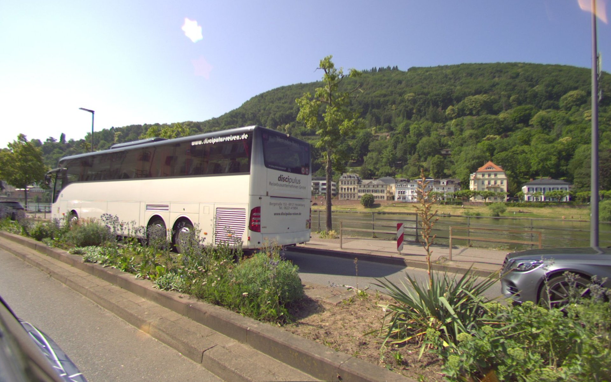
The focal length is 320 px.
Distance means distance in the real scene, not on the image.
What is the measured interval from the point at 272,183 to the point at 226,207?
1.35 meters

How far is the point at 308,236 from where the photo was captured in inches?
343

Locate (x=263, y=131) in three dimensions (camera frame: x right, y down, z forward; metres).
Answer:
(-0.88, -1.34, 7.44)

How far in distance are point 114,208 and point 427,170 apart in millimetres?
11277

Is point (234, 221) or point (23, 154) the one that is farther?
point (23, 154)

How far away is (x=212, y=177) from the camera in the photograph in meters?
8.25

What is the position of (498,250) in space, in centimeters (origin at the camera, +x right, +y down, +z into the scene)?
(651, 195, 1047)

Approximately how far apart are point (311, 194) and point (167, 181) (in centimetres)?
434

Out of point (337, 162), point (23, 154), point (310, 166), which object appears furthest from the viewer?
point (23, 154)

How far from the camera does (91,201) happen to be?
12.2 metres

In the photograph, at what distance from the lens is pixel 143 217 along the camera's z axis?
1003 cm

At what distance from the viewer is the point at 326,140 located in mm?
13584

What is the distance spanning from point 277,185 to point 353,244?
5185 mm

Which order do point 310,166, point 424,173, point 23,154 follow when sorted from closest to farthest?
point 424,173 < point 310,166 < point 23,154

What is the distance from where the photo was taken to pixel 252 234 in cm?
737

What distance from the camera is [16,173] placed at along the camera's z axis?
3192 centimetres

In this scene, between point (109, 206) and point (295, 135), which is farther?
point (109, 206)

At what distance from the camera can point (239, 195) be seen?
7679mm

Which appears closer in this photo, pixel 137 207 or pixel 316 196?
pixel 316 196

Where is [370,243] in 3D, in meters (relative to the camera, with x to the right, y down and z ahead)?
(2.59, 1.95, 11.84)

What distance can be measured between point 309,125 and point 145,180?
20.2 ft

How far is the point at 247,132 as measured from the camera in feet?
24.9

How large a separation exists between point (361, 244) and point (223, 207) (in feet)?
19.0
